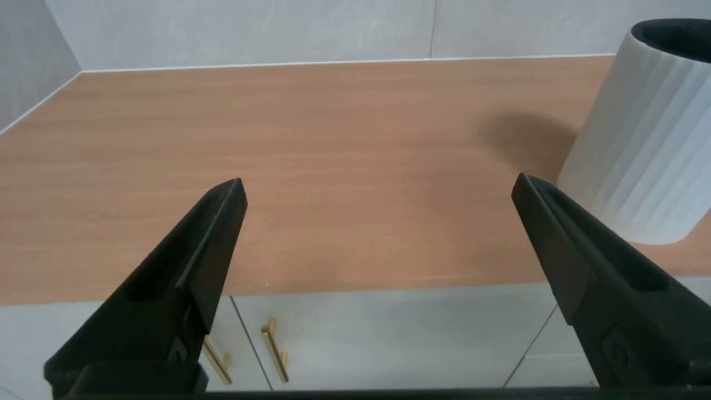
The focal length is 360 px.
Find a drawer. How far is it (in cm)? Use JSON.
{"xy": [428, 338], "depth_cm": 43.5}
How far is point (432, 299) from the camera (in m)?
0.361
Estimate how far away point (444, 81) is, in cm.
67.1
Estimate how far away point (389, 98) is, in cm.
62.4
